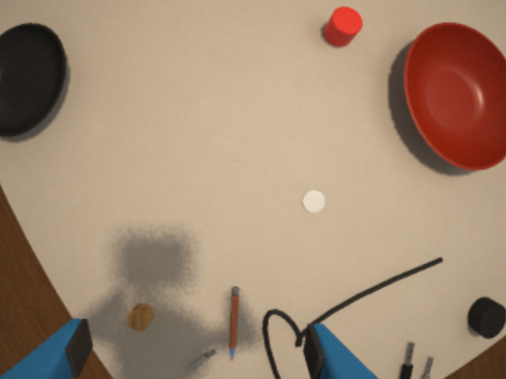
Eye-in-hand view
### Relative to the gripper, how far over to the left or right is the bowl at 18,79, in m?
0.218m left.

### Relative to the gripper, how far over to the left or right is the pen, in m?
0.022m right.

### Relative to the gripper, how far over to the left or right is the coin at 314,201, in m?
0.098m right.

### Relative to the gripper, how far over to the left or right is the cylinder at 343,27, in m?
0.119m right.

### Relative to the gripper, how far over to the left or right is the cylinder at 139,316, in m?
0.073m left.

